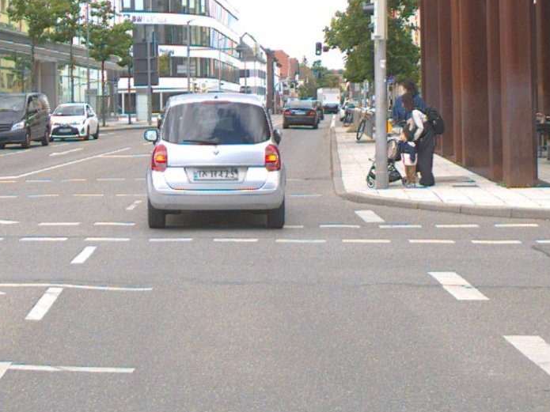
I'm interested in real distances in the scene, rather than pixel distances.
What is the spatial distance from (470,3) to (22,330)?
18.6 metres

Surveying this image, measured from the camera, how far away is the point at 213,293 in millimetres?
10126

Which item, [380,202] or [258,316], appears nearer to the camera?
[258,316]

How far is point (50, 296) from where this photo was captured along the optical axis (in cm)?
992

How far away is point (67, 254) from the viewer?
12.6 meters

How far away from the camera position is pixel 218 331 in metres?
8.45

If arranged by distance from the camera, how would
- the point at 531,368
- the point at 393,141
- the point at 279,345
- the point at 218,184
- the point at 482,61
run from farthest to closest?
the point at 482,61 > the point at 393,141 > the point at 218,184 > the point at 279,345 > the point at 531,368

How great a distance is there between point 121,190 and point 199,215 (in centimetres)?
657

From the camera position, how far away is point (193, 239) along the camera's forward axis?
45.8 ft

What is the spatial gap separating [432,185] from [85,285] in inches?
417

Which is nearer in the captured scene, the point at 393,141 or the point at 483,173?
the point at 393,141

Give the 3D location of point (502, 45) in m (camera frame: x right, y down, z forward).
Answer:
(3.83, -2.59, 21.69)

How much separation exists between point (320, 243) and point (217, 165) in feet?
5.12

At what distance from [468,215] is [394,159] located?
469cm

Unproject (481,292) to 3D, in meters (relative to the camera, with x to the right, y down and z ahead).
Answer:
(1.63, 0.65, 10.29)

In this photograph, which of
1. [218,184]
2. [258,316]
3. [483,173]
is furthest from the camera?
[483,173]

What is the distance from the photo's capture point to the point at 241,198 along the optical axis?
14479mm

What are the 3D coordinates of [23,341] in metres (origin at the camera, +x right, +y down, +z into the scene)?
(-1.60, 0.82, 8.14)

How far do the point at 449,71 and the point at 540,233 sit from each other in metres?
16.0

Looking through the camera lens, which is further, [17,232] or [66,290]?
[17,232]

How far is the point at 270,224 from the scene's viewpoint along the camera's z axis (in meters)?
15.6

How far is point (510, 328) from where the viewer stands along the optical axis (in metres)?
8.72

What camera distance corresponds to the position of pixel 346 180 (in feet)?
75.5
